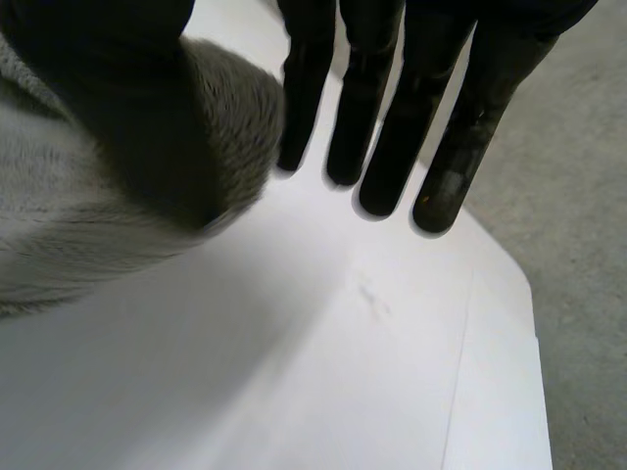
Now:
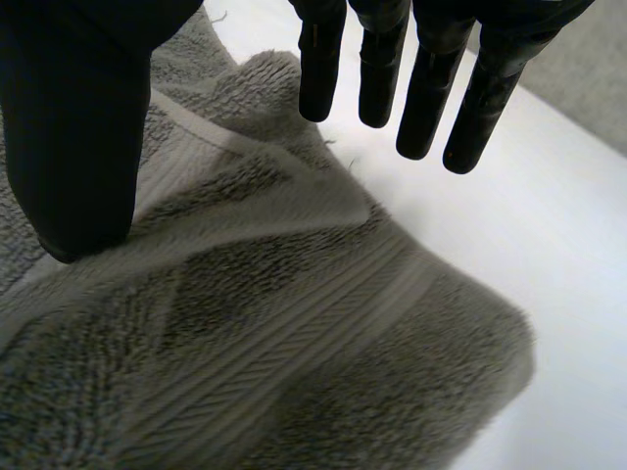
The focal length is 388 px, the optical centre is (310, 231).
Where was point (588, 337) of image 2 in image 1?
[333, 251]
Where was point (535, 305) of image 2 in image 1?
[303, 229]
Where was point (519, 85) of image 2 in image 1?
hidden
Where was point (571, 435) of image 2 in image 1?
[297, 290]
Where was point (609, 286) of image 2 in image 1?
[364, 231]
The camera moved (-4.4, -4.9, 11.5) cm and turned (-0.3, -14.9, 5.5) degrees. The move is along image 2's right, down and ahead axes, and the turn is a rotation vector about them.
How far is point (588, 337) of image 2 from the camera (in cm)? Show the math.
Match in image 1: (333, 251)
Lens distortion: small
Without the rotation = (333, 251) rotated by (0.3, 14.9, -5.5) degrees = (440, 242)
Parallax in x = 440 - 588 = -148 px
Pixels from centre = 440 - 310 = 130 px
Depth = (focal length * move right - pixels from centre * move ahead) / parallax = (388 * (-4.4) - 130 * 11.5) / (-148) = (-1707.2 - 1495) / (-148) = -3202.2 / (-148) = 21.6 cm
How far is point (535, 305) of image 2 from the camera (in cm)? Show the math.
Match in image 1: (303, 229)
Lens distortion: small
Without the rotation = (303, 229) rotated by (0.3, 14.9, -5.5) degrees = (405, 223)
Parallax in x = 405 - 535 = -130 px
Pixels from centre = 405 - 310 = 95 px
Depth = (focal length * move right - pixels from centre * move ahead) / parallax = (388 * (-4.4) - 95 * 11.5) / (-130) = (-1707.2 - 1092.5) / (-130) = -2799.7 / (-130) = 21.5 cm
